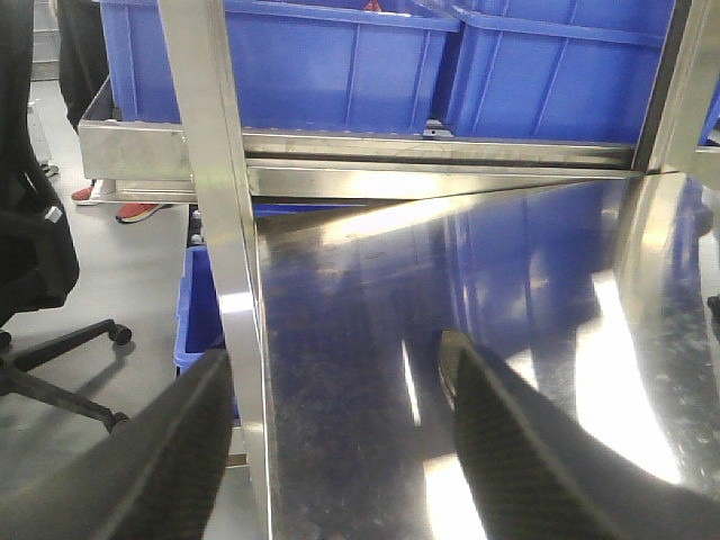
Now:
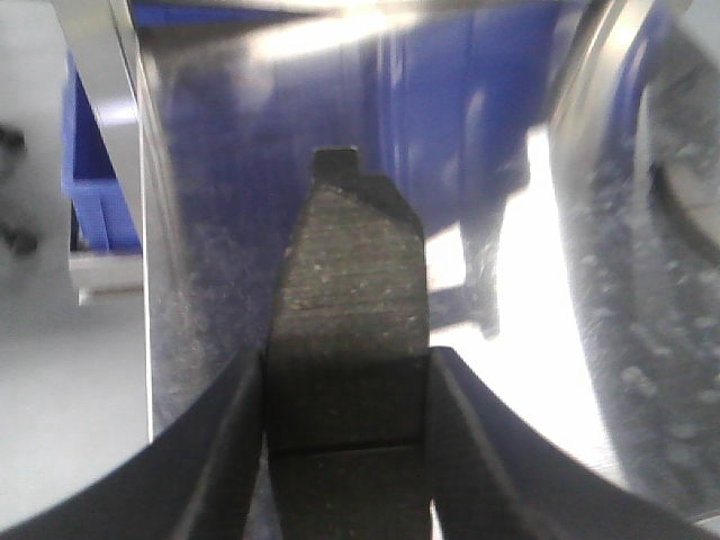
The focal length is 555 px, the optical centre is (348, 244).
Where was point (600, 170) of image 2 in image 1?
[661, 304]
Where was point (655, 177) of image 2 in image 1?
[713, 308]
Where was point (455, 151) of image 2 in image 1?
[522, 293]
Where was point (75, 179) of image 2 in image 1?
[186, 352]
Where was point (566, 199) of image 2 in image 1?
[632, 329]
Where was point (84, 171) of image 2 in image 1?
[193, 350]
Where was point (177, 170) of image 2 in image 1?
[287, 314]
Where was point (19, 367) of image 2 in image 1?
out of view
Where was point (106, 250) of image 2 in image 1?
hidden
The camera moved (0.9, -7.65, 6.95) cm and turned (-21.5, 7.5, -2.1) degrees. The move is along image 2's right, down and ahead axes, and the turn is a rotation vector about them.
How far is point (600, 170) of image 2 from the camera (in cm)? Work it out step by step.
Same point in image 1: (661, 304)
Lens distortion: small
Without the rotation = (661, 304) rotated by (21.5, -7.5, 2.1) degrees = (579, 104)
Shift in y = 104 - 170 = -66 px
Pixels from centre = 104 - 244 = -140 px
Depth = (focal length × move down - pixels from centre × move ahead) / shift = (555 × (-7.65) - (-140) × 6.95) / (-66) = (-4245.75 - (-973)) / (-66) = -3272.75 / (-66) = 49.6 cm
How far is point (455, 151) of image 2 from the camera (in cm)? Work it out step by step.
Same point in image 1: (522, 293)
Lens distortion: small
Without the rotation = (522, 293) rotated by (21.5, -7.5, 2.1) degrees = (451, 87)
Shift in y = 87 - 151 = -64 px
Pixels from centre = 87 - 244 = -157 px
Depth = (focal length × move down - pixels from centre × move ahead) / shift = (555 × (-7.65) - (-157) × 6.95) / (-64) = (-4245.75 - (-1091.15)) / (-64) = -3154.6 / (-64) = 49.3 cm
